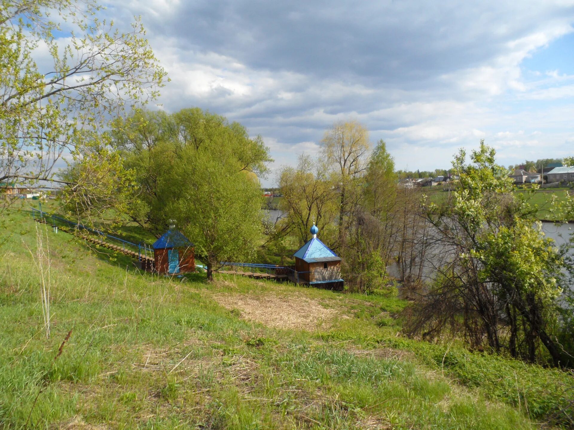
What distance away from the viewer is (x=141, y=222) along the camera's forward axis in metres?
27.6

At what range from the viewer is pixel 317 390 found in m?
3.93

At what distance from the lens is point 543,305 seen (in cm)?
827

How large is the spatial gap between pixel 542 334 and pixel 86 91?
11.9 meters

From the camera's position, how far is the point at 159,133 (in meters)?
31.1

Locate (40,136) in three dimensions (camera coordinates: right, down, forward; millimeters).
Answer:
(-4682, -1491, 6449)

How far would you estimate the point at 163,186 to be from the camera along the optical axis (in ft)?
83.2

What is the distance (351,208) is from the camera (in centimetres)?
2856

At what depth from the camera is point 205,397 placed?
357 cm

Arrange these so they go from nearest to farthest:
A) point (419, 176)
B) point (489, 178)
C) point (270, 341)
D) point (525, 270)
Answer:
1. point (270, 341)
2. point (525, 270)
3. point (489, 178)
4. point (419, 176)

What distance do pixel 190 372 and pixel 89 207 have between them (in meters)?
4.60

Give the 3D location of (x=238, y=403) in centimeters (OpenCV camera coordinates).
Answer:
(-49, 190, 341)

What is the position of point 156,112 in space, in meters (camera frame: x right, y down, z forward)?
(-11.84, -9.29, 30.80)

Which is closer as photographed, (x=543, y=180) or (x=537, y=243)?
(x=537, y=243)

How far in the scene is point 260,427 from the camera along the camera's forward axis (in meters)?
3.10

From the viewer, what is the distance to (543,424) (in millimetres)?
4145

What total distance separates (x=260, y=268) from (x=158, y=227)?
9165mm

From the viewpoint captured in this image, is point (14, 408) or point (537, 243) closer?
point (14, 408)

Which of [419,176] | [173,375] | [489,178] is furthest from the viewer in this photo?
[419,176]

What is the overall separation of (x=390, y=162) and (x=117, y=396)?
33.5 m

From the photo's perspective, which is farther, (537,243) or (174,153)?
(174,153)

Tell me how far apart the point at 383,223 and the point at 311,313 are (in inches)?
513

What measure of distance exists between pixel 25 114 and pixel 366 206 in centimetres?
2560
